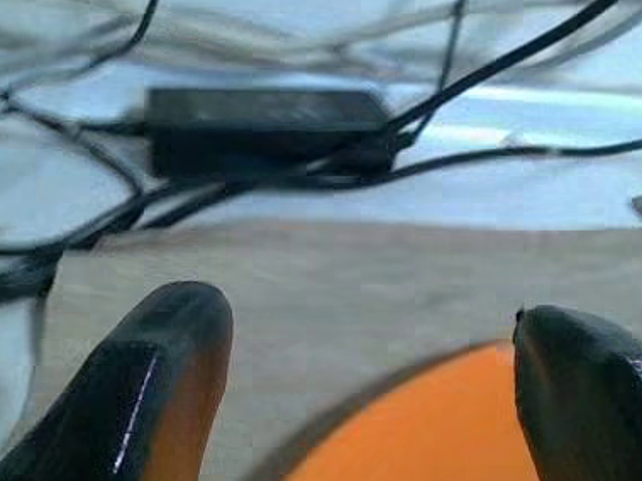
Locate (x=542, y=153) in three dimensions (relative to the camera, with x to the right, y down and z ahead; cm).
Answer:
(13.4, -5.2, 41.7)

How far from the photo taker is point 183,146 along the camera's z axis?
33.9 centimetres

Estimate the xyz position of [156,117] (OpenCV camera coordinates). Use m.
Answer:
(-0.081, -0.060, 0.339)

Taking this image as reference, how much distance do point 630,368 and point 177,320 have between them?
54 mm

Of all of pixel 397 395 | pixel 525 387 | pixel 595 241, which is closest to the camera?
pixel 525 387

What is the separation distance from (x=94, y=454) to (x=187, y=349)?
1.9 cm

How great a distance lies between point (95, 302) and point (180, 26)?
0.606 ft

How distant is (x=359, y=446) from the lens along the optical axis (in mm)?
197

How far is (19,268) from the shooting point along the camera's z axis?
256 mm

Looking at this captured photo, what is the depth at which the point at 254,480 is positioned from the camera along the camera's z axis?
19.1 centimetres

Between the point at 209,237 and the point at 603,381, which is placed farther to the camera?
the point at 209,237

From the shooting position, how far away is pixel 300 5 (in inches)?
15.00

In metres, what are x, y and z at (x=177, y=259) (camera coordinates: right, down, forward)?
(-0.056, 0.008, 0.266)

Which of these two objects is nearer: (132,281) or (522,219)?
(132,281)

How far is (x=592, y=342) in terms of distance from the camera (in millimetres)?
84

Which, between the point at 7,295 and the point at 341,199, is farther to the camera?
the point at 341,199

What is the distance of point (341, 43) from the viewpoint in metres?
0.375

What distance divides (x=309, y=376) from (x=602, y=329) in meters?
0.148

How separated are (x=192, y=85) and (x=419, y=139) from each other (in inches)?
5.25

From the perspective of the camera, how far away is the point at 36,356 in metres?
0.229

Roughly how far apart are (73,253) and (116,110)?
5.04 inches

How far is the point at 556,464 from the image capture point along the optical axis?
0.088 meters

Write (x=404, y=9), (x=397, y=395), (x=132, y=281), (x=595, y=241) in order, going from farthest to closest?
(x=404, y=9) → (x=595, y=241) → (x=132, y=281) → (x=397, y=395)
